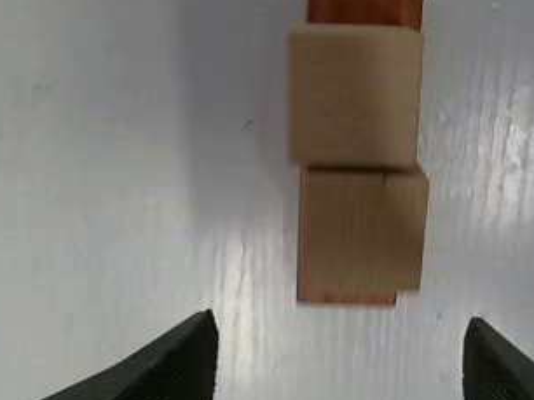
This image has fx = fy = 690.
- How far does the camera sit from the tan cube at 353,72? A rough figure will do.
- It's about 15 cm away.
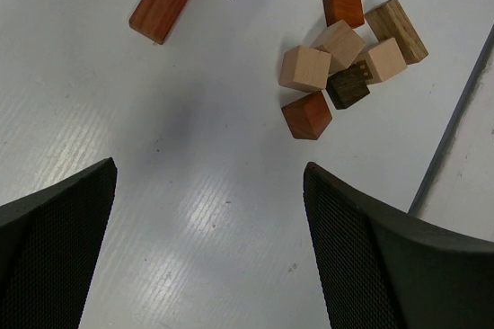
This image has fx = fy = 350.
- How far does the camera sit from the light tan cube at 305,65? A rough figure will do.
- It's about 28 cm away.
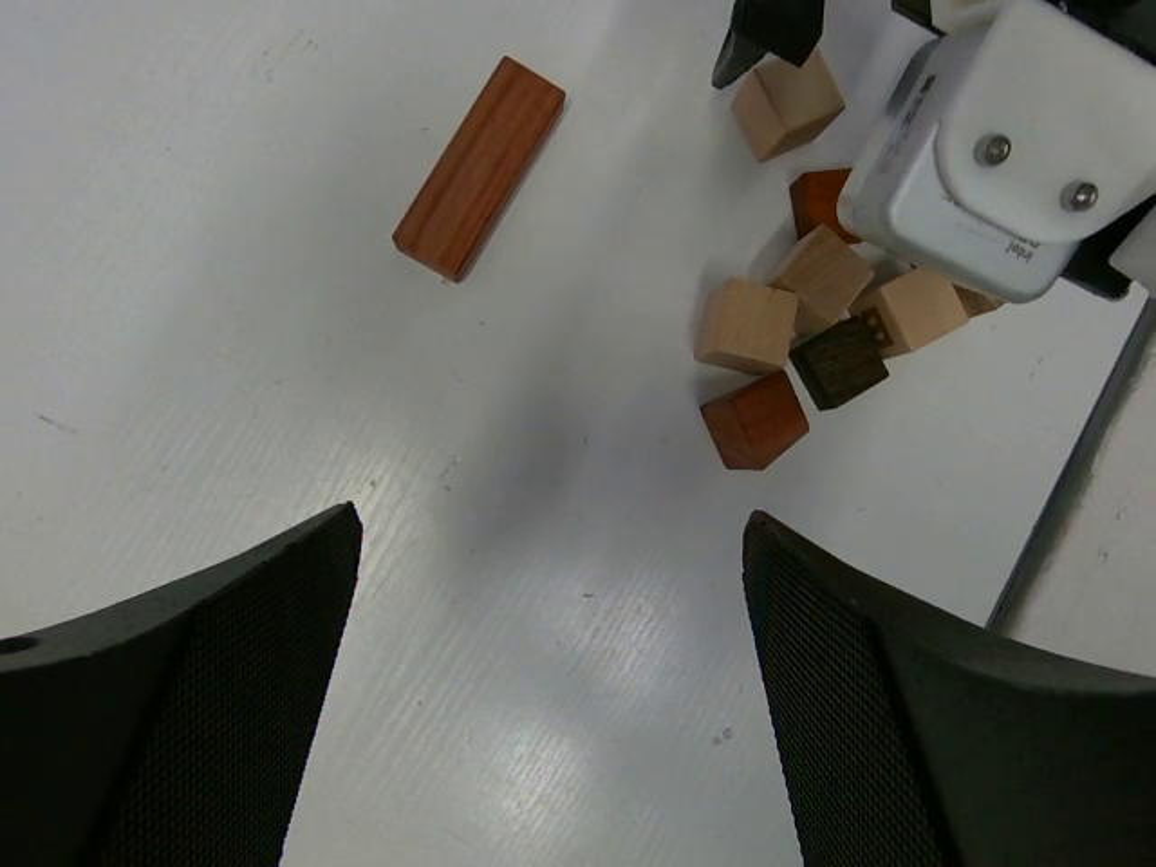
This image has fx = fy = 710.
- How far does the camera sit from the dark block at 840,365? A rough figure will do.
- It's about 29 cm away.
